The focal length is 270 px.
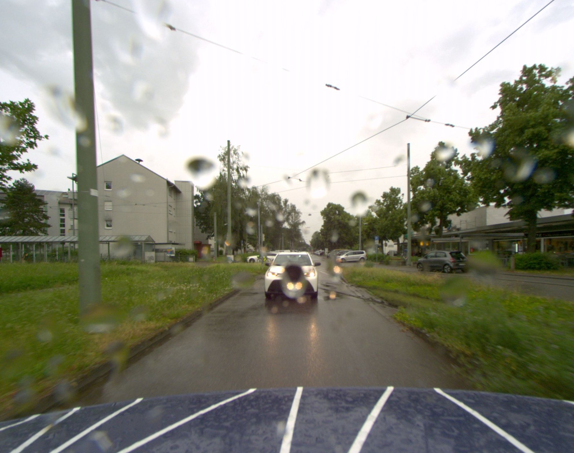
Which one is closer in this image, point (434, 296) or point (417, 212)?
point (434, 296)

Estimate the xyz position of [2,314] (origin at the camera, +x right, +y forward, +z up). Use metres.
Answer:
(-5.36, 5.21, -1.70)

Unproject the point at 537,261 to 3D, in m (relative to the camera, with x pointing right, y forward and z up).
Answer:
(15.74, 15.82, -2.20)

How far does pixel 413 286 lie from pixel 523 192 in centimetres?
1301

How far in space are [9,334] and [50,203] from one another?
82.8 metres

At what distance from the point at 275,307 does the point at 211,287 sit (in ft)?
10.3

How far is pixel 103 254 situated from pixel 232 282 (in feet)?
95.7

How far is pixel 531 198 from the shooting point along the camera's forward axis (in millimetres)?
16796

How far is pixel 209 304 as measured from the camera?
7.69 m

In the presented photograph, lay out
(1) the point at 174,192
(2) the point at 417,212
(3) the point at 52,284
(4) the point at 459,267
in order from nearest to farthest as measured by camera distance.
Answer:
(3) the point at 52,284 → (4) the point at 459,267 → (2) the point at 417,212 → (1) the point at 174,192

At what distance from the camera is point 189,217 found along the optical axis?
45.5 meters

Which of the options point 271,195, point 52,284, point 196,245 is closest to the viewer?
point 52,284

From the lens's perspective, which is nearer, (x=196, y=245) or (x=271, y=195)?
(x=196, y=245)

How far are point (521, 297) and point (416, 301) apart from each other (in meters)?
3.22

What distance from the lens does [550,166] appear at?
46.0 ft

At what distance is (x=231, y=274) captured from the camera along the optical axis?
492 inches

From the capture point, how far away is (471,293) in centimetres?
762

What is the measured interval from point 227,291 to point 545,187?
17.8m

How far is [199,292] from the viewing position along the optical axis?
900 centimetres

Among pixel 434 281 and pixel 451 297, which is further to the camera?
pixel 434 281

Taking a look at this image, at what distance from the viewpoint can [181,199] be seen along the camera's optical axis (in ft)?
150

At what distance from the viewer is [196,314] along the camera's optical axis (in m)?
6.50

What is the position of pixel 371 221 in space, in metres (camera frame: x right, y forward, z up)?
(15.51, 48.38, 0.71)
